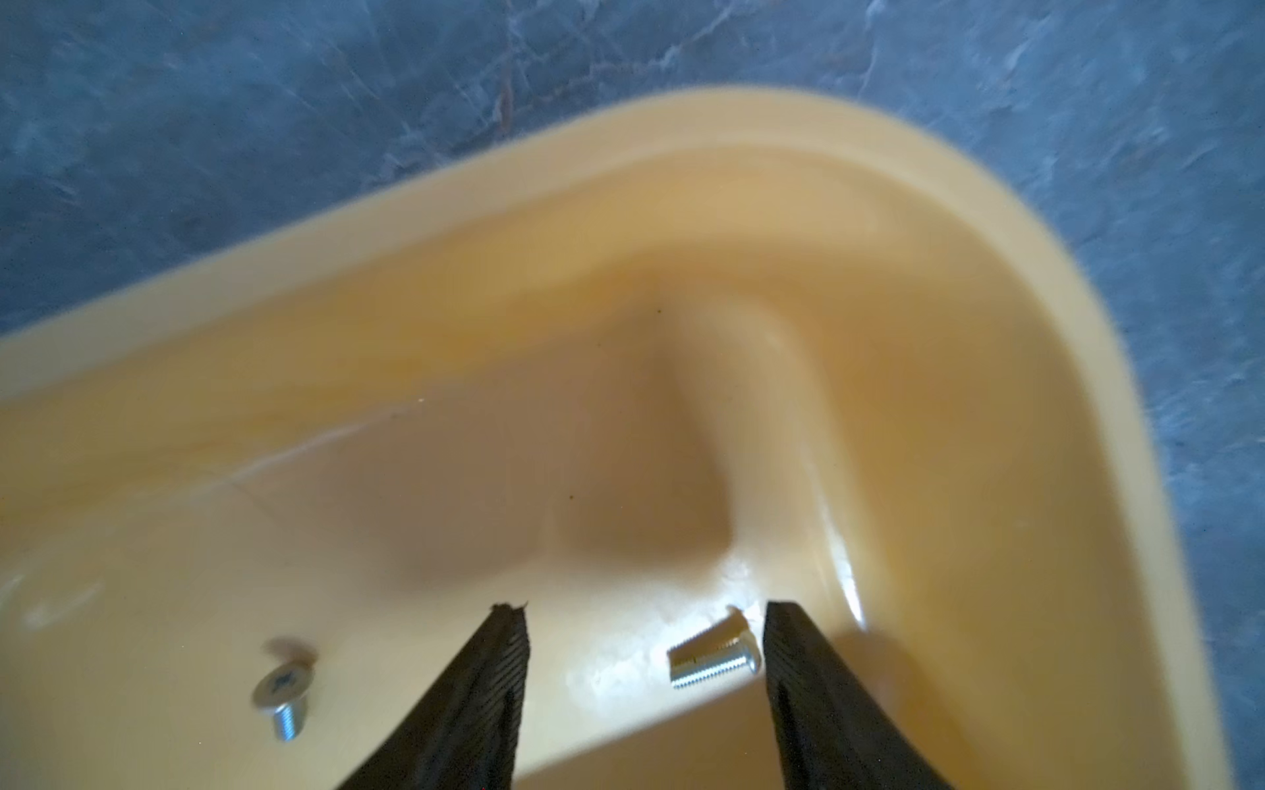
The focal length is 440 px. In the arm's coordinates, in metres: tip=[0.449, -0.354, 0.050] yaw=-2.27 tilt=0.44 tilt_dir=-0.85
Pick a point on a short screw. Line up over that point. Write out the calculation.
Short screw: pixel (714, 661)
Going straight down, the gripper lands at: (633, 587)
Gap right in the image ≈ 0.022 m
Gap up in the image ≈ -0.020 m
Image right, in the arm's axes = (cos(yaw), sin(yaw)) = (cos(-2.27), sin(-2.27)) = (-0.644, -0.765)
Image up, in the arm's axes = (-sin(yaw), cos(yaw)) = (0.765, -0.644)
Move = gap right × image right + gap up × image up = 0.022 × (-0.644, -0.765) + (-0.020) × (0.765, -0.644) = (-0.029, -0.004) m
New position = tip + move = (0.449, -0.354) + (-0.029, -0.004) = (0.420, -0.358) m
Length of the move = √((-0.029)² + (-0.004)²) = 0.029 m
Lined up to begin with (within 0.02 m)? 0.029 ≥ 0.02, so no
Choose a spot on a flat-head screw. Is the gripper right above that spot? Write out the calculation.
Flat-head screw: pixel (279, 690)
Going straight down, the gripper lands at: (633, 587)
Gap right in the image ≈ -0.087 m
Gap up in the image ≈ -0.019 m
Image right, in the arm's axes = (cos(yaw), sin(yaw)) = (cos(-2.27), sin(-2.27)) = (-0.644, -0.765)
Image up, in the arm's axes = (-sin(yaw), cos(yaw)) = (0.765, -0.644)
Move = gap right × image right + gap up × image up = -0.087 × (-0.644, -0.765) + (-0.019) × (0.765, -0.644) = (0.041, 0.079) m
New position = tip + move = (0.449, -0.354) + (0.041, 0.079) = (0.490, -0.275) m
Length of the move = √(0.041² + 0.079²) = 0.089 m
Lined up (within 0.02 m)? 0.089 ≥ 0.02, so no
